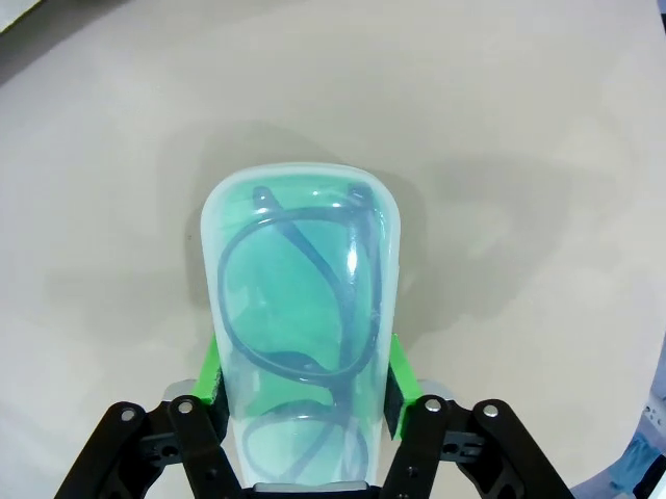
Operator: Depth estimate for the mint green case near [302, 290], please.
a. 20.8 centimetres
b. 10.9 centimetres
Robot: b
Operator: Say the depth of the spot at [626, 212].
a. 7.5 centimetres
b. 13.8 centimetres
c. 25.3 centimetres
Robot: b
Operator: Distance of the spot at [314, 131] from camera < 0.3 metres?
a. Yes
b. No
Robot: a
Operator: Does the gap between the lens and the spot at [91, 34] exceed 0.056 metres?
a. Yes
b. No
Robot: a
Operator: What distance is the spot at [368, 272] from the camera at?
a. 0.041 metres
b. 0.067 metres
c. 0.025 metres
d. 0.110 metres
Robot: d
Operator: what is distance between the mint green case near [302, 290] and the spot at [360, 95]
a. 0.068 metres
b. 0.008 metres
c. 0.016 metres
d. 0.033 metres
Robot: a
